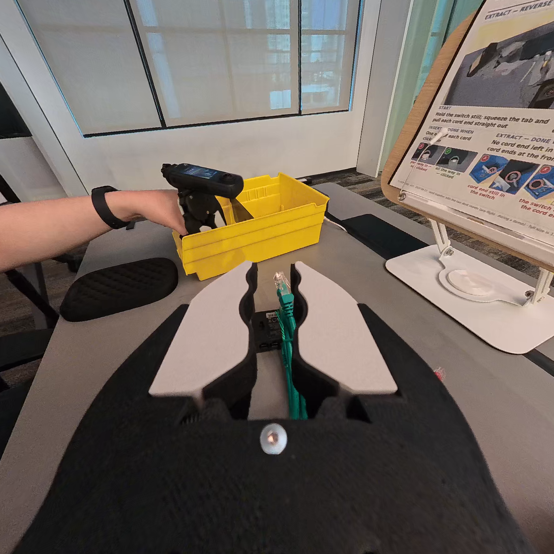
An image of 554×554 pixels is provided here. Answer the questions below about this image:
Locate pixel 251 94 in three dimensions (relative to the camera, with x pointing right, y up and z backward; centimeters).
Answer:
(-27.2, 196.8, -250.3)

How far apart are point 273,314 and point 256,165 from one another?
2.920 m

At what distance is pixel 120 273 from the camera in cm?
44.0

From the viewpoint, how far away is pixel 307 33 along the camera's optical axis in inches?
94.93

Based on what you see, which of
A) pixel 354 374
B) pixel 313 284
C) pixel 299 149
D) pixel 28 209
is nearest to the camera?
pixel 354 374

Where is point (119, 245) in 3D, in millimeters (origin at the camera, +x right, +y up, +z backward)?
(-381, 77, -562)

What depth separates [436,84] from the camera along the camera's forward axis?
0.320m

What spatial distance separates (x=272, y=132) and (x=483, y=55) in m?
2.869

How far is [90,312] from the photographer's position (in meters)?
0.372

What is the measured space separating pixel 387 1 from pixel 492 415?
380.0 cm

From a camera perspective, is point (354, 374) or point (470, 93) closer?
point (354, 374)

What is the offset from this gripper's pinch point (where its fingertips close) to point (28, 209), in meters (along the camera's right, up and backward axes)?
(-0.369, 0.093, -0.203)

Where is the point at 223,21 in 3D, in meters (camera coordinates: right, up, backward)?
(-0.487, 2.328, -2.115)

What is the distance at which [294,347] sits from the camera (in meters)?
0.076

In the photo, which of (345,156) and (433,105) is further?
(345,156)

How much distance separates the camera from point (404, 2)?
2259 millimetres

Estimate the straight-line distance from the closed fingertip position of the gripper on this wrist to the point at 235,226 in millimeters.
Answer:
266

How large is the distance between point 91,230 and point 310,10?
330.6 cm

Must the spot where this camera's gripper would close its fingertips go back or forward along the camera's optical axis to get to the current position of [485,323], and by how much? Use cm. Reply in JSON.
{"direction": "forward", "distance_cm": 18.0}

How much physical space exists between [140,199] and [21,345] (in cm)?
41.7

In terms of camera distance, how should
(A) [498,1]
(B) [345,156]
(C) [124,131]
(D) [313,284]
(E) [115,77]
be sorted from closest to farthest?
(D) [313,284], (A) [498,1], (E) [115,77], (C) [124,131], (B) [345,156]

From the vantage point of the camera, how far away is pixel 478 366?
283mm

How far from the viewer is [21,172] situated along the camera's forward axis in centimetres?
191.0

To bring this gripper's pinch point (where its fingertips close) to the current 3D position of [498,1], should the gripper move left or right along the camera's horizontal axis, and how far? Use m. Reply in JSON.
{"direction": "right", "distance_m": 0.252}

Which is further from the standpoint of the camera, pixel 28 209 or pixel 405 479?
pixel 28 209

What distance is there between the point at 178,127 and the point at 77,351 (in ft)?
8.806

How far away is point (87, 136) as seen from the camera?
2.142 meters
